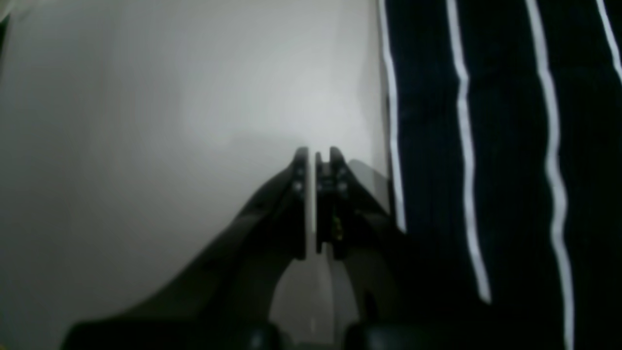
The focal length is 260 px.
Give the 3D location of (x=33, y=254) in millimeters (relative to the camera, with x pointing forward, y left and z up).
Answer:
(233, 255, -70)

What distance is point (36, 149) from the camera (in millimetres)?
233

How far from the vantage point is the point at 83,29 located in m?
0.20

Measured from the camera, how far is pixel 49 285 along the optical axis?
218 millimetres

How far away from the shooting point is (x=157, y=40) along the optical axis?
167 mm

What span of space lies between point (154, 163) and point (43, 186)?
0.15 metres

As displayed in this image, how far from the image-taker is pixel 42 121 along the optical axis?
0.23 meters

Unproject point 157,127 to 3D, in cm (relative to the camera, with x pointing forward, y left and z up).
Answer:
(16.5, 10.0, 3.2)

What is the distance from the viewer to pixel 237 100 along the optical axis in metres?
0.14

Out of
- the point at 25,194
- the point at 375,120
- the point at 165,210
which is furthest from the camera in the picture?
the point at 25,194

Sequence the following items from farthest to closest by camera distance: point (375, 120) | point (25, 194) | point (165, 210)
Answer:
point (25, 194)
point (165, 210)
point (375, 120)

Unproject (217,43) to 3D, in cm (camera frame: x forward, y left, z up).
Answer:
(14.6, 5.5, 7.4)

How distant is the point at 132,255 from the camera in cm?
17.2

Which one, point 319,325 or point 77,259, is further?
point 77,259

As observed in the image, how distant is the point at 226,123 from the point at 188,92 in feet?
0.12

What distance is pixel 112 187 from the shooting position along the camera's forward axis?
183 millimetres

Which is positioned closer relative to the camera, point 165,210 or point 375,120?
point 375,120

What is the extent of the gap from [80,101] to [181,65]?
113 millimetres

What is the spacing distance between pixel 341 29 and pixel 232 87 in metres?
0.06

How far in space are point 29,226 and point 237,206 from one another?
0.809ft

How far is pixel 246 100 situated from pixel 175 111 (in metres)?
0.05

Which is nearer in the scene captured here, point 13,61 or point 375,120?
point 375,120

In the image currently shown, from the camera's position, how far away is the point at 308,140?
0.12 meters
